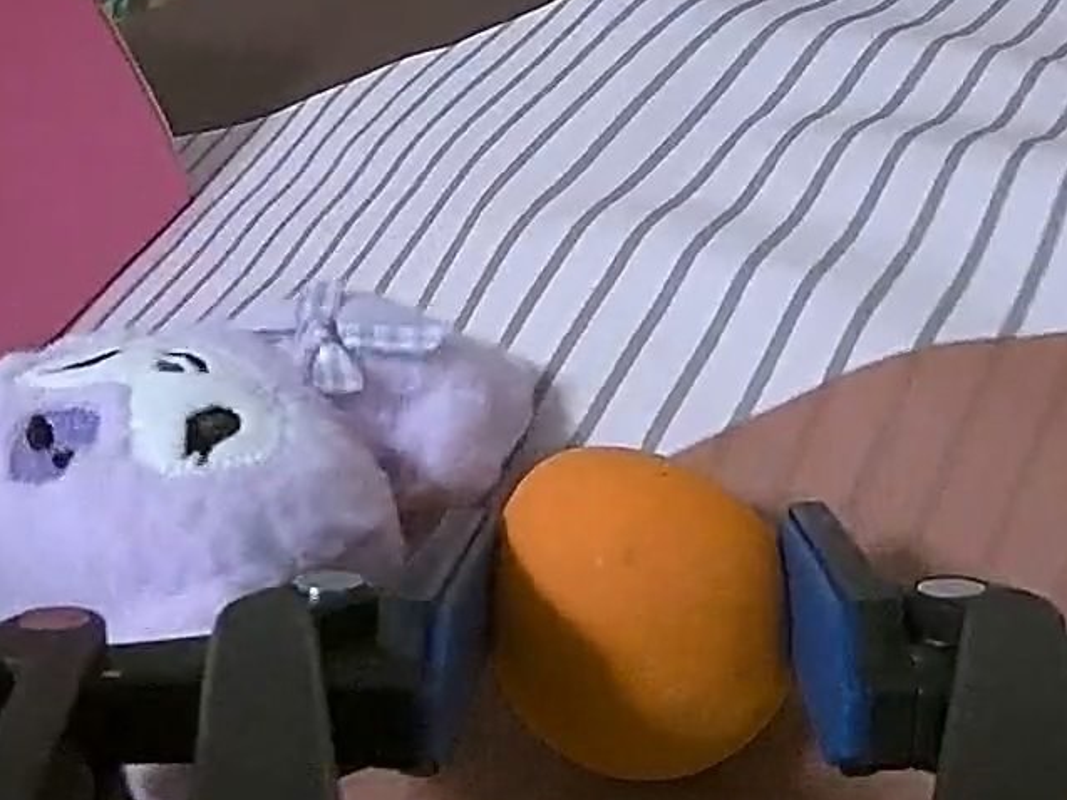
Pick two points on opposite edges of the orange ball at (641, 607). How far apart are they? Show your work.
True size ≈ 3.8 cm
Endpoints: (641, 452), (641, 784)
Size in the image = 784 - 452 = 332 px
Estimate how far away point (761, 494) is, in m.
0.201
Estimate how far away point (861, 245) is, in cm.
24.0
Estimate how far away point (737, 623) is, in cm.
12.9
